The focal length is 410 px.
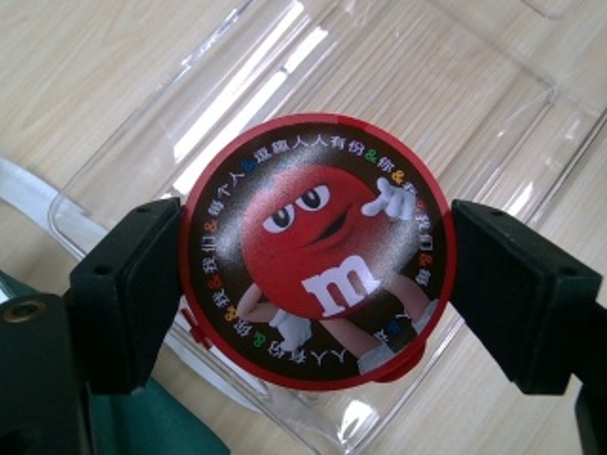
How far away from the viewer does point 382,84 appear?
266 mm

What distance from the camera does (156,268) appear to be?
0.080 m

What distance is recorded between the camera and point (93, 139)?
24.9 centimetres

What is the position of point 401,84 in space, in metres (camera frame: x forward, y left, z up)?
(0.267, -0.063, 0.092)

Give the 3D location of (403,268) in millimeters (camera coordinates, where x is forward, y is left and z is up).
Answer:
(85, -20, -8)

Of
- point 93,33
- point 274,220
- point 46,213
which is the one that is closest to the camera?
point 274,220

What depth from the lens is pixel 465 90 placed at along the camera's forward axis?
269 mm

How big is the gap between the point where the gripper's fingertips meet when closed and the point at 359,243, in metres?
0.028

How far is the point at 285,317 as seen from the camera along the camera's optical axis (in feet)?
0.270

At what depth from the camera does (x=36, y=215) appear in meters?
0.238

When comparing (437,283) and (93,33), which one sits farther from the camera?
(93,33)

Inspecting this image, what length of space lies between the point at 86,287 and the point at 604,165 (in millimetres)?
306

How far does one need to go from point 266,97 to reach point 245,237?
195mm

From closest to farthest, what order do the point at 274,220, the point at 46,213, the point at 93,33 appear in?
the point at 274,220
the point at 46,213
the point at 93,33

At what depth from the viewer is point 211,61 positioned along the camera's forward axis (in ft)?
0.859

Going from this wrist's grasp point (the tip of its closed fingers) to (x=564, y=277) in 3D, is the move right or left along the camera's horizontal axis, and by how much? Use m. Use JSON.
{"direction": "right", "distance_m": 0.037}

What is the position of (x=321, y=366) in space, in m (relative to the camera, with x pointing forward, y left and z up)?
(0.082, -0.003, -0.028)

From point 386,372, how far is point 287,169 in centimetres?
4.6

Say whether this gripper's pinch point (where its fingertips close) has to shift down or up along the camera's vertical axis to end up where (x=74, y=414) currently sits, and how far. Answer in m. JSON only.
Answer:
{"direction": "down", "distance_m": 0.020}

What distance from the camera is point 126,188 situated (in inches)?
9.66

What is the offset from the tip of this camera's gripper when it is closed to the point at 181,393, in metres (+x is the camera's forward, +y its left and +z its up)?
(0.117, 0.075, -0.091)

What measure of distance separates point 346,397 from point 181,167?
0.167m

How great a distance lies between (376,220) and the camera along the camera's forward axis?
8.5cm

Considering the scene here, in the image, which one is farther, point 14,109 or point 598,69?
point 598,69

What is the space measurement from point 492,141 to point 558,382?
0.218 meters

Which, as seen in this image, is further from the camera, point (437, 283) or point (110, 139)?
point (110, 139)

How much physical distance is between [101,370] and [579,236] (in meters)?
0.279
